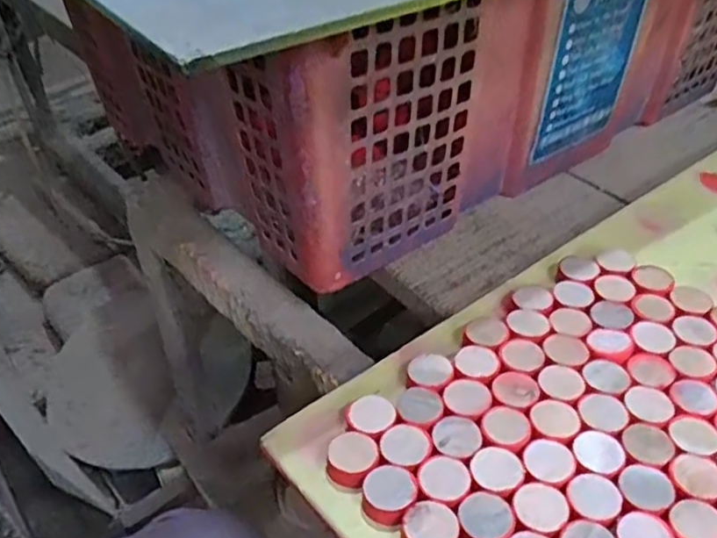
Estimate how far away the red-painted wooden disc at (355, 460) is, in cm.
28.8
